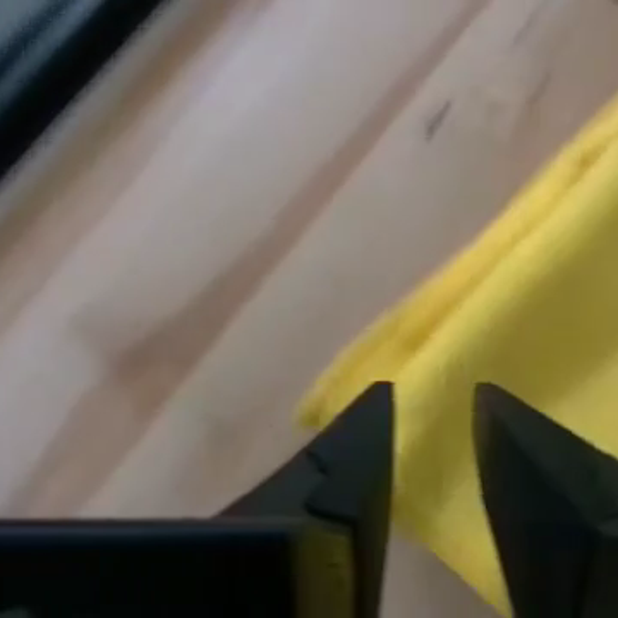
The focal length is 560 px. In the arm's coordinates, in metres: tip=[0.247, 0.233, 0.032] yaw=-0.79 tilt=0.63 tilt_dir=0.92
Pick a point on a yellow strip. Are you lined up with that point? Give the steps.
Yellow strip: at (430, 455)
Spot straight below the gripper: (445, 417)
Gap right in the picture: about -0.003 m
Gap up in the picture: about -0.008 m
Picture right, in the arm's axes = (cos(yaw), sin(yaw)) = (cos(-0.79), sin(-0.79)) = (0.704, -0.710)
Picture up, in the arm's axes = (-sin(yaw), cos(yaw)) = (0.710, 0.704)
Move = gap right * picture right + gap up * picture up = -0.003 * (0.704, -0.710) + (-0.008) * (0.710, 0.704) = (-0.008, -0.004) m
Goal = tip + move = (0.247, 0.233) + (-0.008, -0.004) = (0.239, 0.229) m
Distance to move = sqrt((-0.008)^2 + (-0.004)^2) = 0.009 m
Lined up (within 0.02 m)? 0.009 < 0.02, so yes
